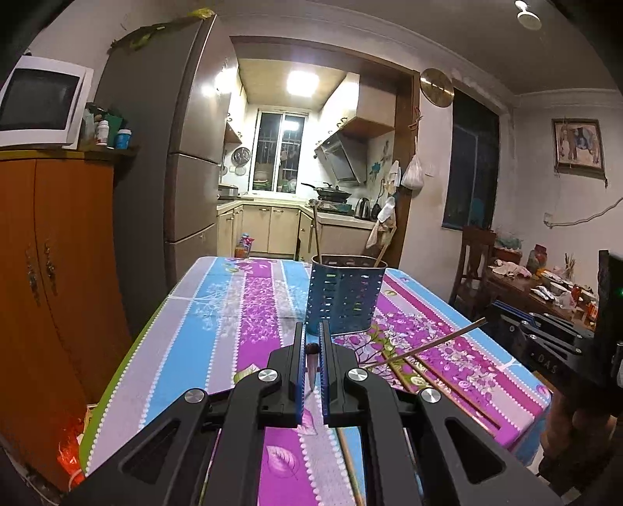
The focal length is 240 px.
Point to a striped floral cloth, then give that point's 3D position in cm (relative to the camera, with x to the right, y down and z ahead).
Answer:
(218,323), at (-17.9, 11.4, 43.5)

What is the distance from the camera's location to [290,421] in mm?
67

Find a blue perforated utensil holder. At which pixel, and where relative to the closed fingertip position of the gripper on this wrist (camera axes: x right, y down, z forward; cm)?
(345, 296), offset (6.3, 2.1, 29.7)

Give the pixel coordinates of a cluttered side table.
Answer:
(536, 281)

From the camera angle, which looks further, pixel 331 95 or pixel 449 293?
pixel 331 95

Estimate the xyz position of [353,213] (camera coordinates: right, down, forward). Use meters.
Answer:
(0.448, -0.541, 2.426)

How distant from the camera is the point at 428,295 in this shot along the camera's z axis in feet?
2.322

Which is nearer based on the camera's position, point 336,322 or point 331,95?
point 336,322

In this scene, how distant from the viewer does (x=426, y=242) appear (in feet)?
5.726

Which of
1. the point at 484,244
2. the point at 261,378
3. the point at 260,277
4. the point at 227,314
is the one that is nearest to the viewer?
the point at 261,378

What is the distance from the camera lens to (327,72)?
1924 mm

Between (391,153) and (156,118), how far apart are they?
5.848 ft

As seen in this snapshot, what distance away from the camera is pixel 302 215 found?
9.439 ft

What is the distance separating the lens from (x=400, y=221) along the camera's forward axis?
5.545 feet

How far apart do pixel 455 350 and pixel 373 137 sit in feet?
7.572

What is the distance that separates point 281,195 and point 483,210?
2851 millimetres

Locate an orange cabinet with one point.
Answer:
(43, 273)

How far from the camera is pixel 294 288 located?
64.4 cm

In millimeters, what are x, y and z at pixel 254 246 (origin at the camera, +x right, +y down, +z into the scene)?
(-785, -269, 3323)

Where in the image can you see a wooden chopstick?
(312, 360)

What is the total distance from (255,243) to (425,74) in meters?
2.903

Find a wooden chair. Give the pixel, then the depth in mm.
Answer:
(473,265), 1838 mm

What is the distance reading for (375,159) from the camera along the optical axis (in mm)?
2161
